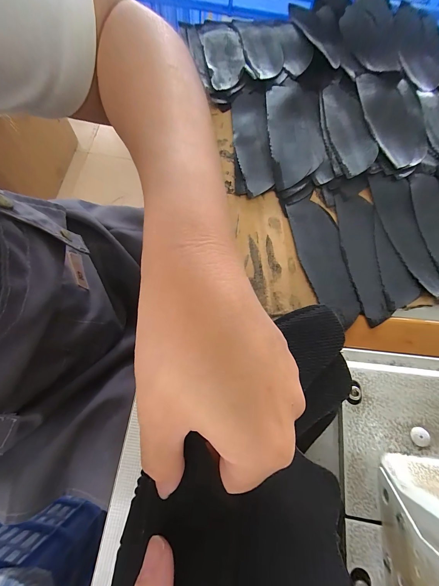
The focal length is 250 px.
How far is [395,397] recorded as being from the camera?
0.180 metres

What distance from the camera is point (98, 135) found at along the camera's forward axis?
1214mm

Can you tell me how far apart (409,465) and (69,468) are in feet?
1.157

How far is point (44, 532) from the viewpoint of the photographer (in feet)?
1.247

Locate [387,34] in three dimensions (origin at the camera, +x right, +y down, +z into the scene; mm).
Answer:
(226, -347, 344)

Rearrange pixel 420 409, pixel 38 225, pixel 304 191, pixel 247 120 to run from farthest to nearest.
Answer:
pixel 247 120, pixel 304 191, pixel 38 225, pixel 420 409

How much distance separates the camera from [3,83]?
0.503 ft

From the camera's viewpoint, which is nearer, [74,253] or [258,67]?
[258,67]

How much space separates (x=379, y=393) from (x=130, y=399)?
0.282m

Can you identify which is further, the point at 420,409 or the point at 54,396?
the point at 54,396

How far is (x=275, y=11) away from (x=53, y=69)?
37.8cm

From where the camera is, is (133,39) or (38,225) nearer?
(133,39)

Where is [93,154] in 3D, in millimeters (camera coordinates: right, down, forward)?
(-621, -674, 1246)

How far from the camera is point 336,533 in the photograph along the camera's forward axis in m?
0.122

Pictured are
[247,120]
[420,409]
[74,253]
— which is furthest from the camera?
[74,253]

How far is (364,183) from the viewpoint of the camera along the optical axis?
259mm

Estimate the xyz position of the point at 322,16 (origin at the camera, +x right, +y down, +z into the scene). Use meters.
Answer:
(0.139, -0.374, 0.348)

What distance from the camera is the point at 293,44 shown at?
1.041 feet

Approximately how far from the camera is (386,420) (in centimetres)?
17.5

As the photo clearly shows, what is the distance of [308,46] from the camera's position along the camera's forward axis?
305 millimetres

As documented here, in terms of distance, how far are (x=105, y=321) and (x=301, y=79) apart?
1.299 feet

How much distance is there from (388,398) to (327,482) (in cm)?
8.6
